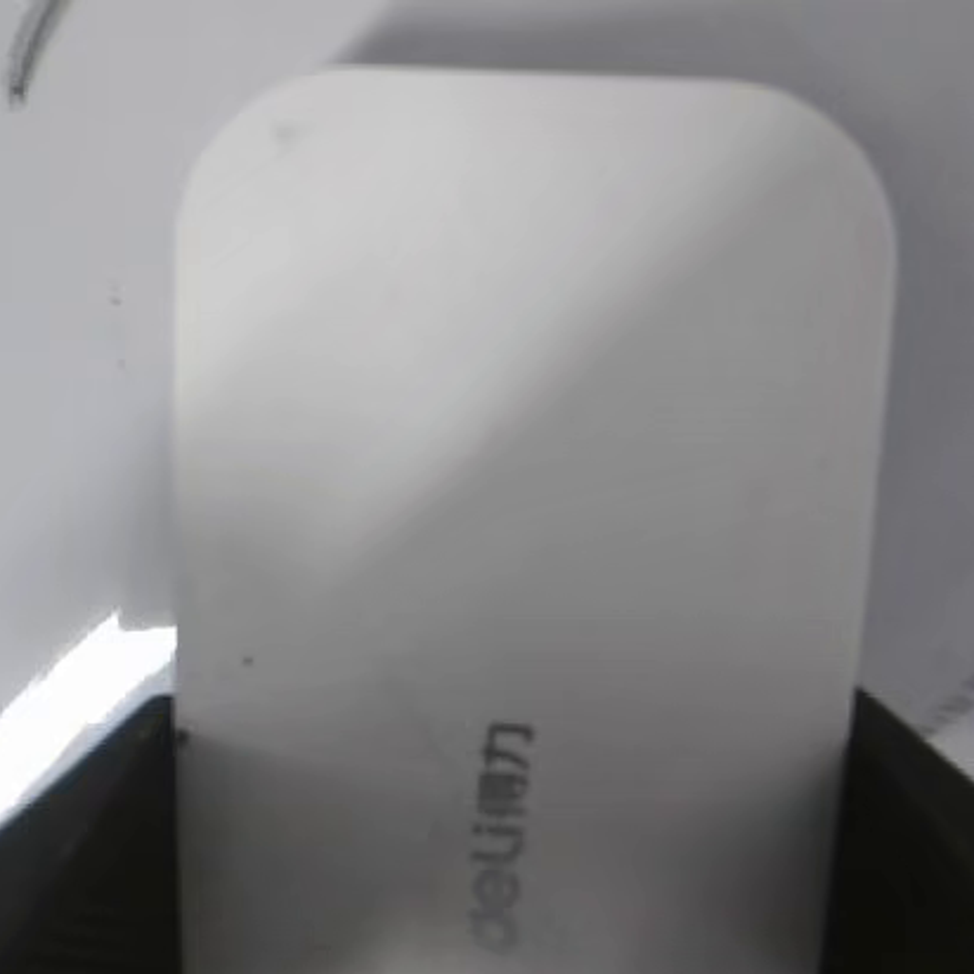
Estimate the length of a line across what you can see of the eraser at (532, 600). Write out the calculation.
Real size ~ 5.9 cm
Edge pixels: (178, 600), (864, 600)
Size in pixels = 864 - 178 = 686 px
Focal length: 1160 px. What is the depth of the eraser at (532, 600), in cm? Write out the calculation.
Distance from the camera = focal length * real size / size in pixels = 1160 * 5.9 / 686 = 10.0 cm
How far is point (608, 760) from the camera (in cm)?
10.1
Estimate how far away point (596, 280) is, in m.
0.094
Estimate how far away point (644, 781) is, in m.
0.101
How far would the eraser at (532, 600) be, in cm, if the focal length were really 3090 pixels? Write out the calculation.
Distance from the camera = focal length * real size / size in pixels = 3090 * 5.9 / 686 = 26.6 cm
